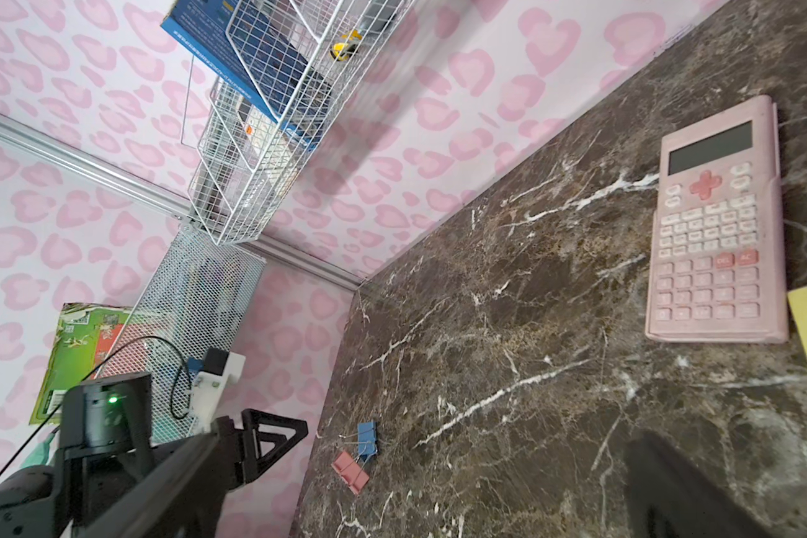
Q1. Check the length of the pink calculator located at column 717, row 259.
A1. 0.162 meters

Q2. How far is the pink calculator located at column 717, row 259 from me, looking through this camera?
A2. 0.272 meters

